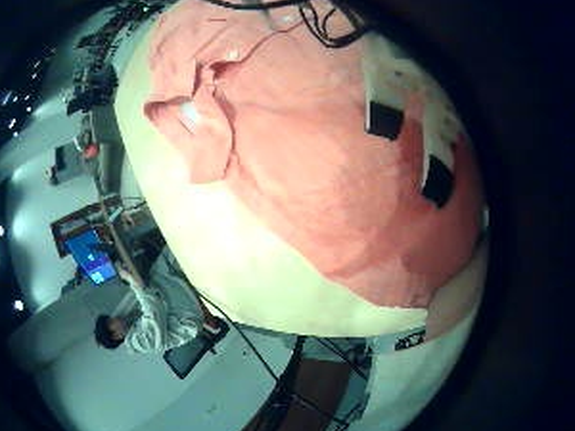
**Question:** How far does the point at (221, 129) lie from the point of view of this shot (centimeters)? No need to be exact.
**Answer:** I'd estimate 12 centimeters.

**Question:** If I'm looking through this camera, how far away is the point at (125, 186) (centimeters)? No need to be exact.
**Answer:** Close to 173 centimeters.

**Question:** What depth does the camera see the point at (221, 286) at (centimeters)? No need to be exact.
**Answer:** Its depth is about 23 centimeters.

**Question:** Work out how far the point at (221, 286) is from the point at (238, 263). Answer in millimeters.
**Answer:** It's about 90 millimeters.

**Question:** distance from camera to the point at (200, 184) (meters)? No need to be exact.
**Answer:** Maybe 0.17 meters.

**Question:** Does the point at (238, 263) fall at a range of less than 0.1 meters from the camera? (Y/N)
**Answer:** N

